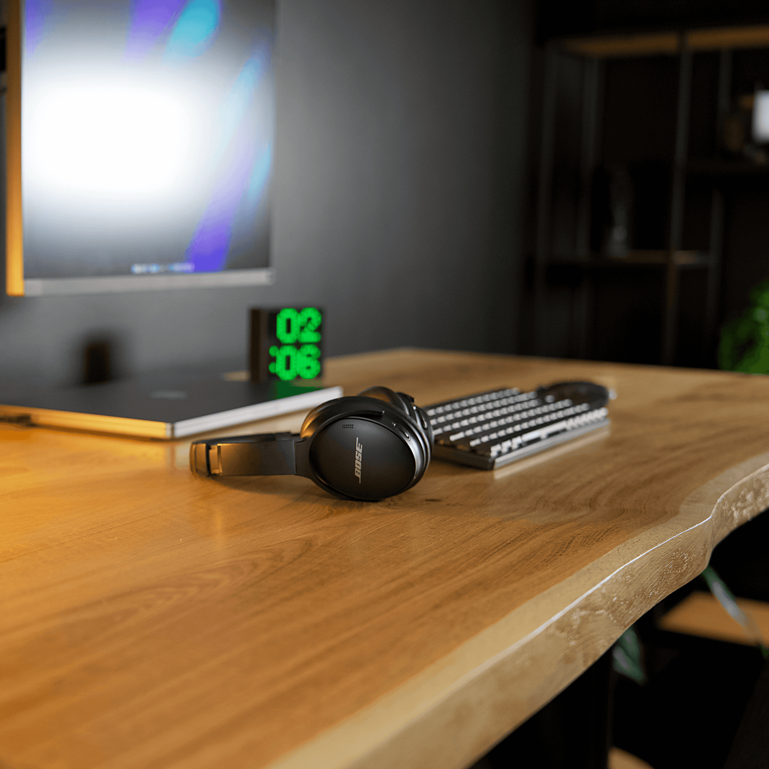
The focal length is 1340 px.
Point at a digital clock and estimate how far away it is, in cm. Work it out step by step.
Location: (286, 343)
Opposite edges: (251, 378), (321, 309)
Span in the image = sqrt((321 - 251)^2 + (378 - 309)^2) = 98 px
Real span ≈ 10.6 cm
Depth = focal length * real span / span in the image = 1340 * 10.6 / 98 = 144.9 cm
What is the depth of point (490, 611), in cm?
82.1
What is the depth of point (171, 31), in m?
1.301
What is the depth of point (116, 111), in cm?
124.3
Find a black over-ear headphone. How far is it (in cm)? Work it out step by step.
Location: (333, 447)
Opposite edges: (190, 460), (432, 438)
Span in the image = sqrt((432 - 190)^2 + (460 - 438)^2) = 243 px
Real span ≈ 18.1 cm
Depth = focal length * real span / span in the image = 1340 * 18.1 / 243 = 99.8 cm
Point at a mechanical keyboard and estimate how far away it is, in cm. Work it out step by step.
Location: (515, 421)
Opposite edges: (435, 437), (607, 401)
Span in the image = sqrt((607 - 435)^2 + (437 - 401)^2) = 176 px
Real span ≈ 15.8 cm
Depth = focal length * real span / span in the image = 1340 * 15.8 / 176 = 120.3 cm
